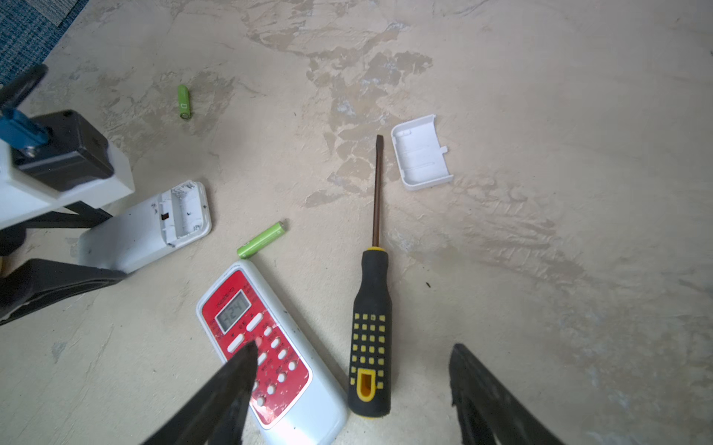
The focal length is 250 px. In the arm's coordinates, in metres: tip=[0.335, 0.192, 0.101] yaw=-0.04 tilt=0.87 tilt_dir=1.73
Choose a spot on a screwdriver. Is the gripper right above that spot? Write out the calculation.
Screwdriver: pixel (370, 327)
Where the gripper would land: (374, 349)
Gap right in the picture ≈ -0.001 m
Gap up in the picture ≈ 0.011 m
Picture right, in the arm's axes = (cos(yaw), sin(yaw)) = (cos(-0.04), sin(-0.04)) = (0.999, -0.040)
Picture up, in the arm's axes = (-sin(yaw), cos(yaw)) = (0.040, 0.999)
Move = gap right × picture right + gap up × picture up = -0.001 × (0.999, -0.040) + 0.011 × (0.040, 0.999) = (-0.001, 0.011) m
Goal = tip + move = (0.335, 0.192) + (-0.001, 0.011) = (0.334, 0.203) m
Distance to move = √((-0.001)² + 0.011²) = 0.011 m
Lined up (within 0.02 m)? 0.011 < 0.02, so yes
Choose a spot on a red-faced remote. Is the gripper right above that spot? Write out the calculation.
Red-faced remote: pixel (270, 347)
Where the gripper would land: (374, 349)
Gap right in the picture ≈ -0.073 m
Gap up in the picture ≈ -0.001 m
Picture right, in the arm's axes = (cos(yaw), sin(yaw)) = (cos(-0.04), sin(-0.04)) = (0.999, -0.040)
Picture up, in the arm's axes = (-sin(yaw), cos(yaw)) = (0.040, 0.999)
Move = gap right × picture right + gap up × picture up = -0.073 × (0.999, -0.040) + (-0.001) × (0.040, 0.999) = (-0.073, 0.002) m
Goal = tip + move = (0.335, 0.192) + (-0.073, 0.002) = (0.262, 0.194) m
Distance to move = √((-0.073)² + 0.002²) = 0.073 m
Lined up (within 0.02 m)? 0.073 ≥ 0.02, so no
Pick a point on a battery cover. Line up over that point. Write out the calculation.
Battery cover: pixel (422, 154)
Where the gripper would land: (374, 349)
Gap right in the picture ≈ 0.043 m
Gap up in the picture ≈ 0.132 m
Picture right, in the arm's axes = (cos(yaw), sin(yaw)) = (cos(-0.04), sin(-0.04)) = (0.999, -0.040)
Picture up, in the arm's axes = (-sin(yaw), cos(yaw)) = (0.040, 0.999)
Move = gap right × picture right + gap up × picture up = 0.043 × (0.999, -0.040) + 0.132 × (0.040, 0.999) = (0.048, 0.130) m
Goal = tip + move = (0.335, 0.192) + (0.048, 0.130) = (0.383, 0.322) m
Distance to move = √(0.048² + 0.130²) = 0.139 m
Already lined up (within 0.02 m)? 0.139 ≥ 0.02, so no
